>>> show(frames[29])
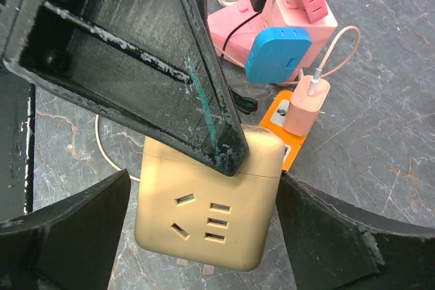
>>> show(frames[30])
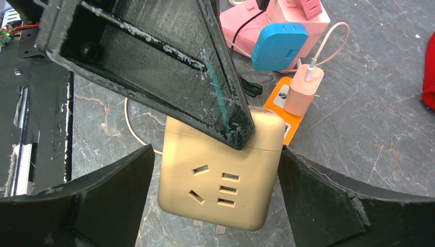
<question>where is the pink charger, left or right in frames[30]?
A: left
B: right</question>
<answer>B: right</answer>
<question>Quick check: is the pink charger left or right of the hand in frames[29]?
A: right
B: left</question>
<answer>A: right</answer>
